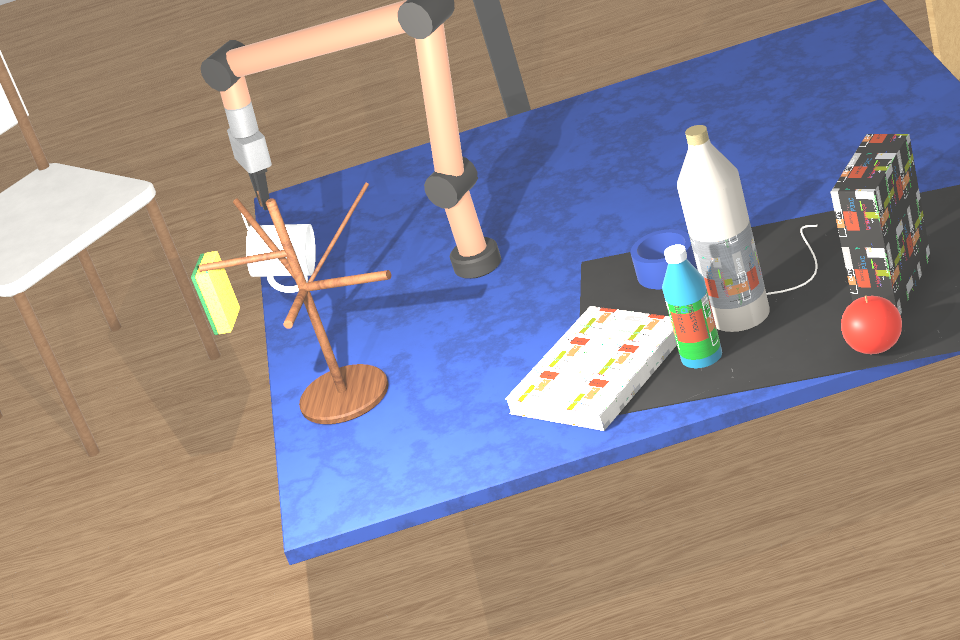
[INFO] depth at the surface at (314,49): 10 ft
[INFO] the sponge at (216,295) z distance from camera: 9 ft
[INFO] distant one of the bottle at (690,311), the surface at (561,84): the surface at (561,84)
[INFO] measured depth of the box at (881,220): 8 ft
